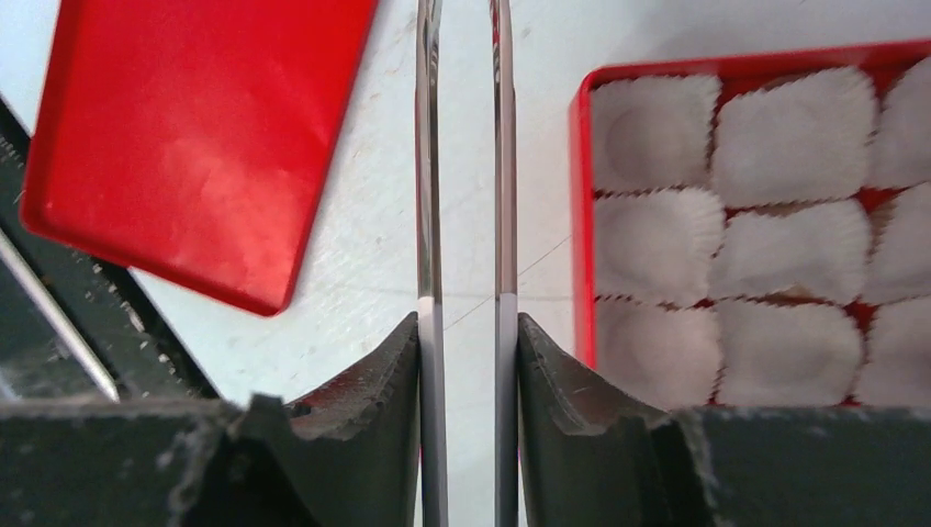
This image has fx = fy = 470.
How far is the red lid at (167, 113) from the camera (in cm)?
32.8
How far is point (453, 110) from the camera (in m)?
0.303
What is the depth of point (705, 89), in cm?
27.1
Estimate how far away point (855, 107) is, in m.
0.261
